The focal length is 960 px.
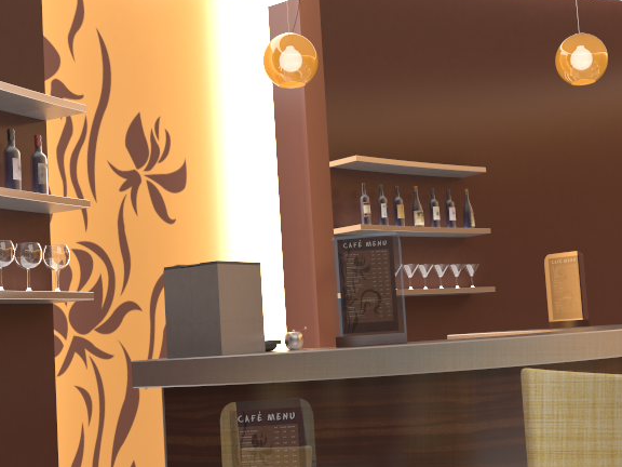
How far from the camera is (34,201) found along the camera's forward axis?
4172 mm

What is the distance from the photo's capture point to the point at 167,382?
3.42 metres

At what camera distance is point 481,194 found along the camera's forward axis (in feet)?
23.6

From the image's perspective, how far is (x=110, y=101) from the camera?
19.5ft

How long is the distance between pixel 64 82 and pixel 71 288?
1.20 metres

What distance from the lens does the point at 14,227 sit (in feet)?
14.3

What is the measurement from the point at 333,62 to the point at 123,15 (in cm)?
139

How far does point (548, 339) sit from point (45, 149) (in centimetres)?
257

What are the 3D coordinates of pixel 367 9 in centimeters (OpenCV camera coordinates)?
(40, -158, 674)

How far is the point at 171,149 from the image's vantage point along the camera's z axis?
6287mm

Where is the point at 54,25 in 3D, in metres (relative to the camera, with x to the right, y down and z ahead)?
(-1.50, -1.21, 5.69)

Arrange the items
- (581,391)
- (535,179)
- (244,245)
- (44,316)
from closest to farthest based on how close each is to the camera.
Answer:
1. (581,391)
2. (44,316)
3. (244,245)
4. (535,179)

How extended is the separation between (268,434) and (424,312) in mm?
4695

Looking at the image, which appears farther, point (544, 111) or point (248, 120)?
point (544, 111)

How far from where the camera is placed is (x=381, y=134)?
6684 mm

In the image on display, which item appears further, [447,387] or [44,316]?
[44,316]

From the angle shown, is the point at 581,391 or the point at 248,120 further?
the point at 248,120

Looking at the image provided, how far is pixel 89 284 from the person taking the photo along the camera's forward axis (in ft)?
18.6

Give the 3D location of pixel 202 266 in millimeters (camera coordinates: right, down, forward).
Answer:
(-395, 120, 3515)

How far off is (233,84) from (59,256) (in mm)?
2782

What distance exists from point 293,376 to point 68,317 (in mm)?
2652

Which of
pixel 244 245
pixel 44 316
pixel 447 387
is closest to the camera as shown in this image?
pixel 447 387

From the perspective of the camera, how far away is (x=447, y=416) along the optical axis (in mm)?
3226
